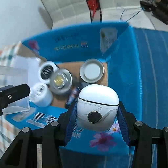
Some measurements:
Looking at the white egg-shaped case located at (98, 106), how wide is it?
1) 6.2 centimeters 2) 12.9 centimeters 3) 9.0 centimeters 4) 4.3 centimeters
4)
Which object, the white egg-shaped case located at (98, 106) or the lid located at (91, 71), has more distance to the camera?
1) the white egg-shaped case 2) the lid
2)
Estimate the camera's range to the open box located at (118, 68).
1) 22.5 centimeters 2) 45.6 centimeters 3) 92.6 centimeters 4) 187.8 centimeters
1)
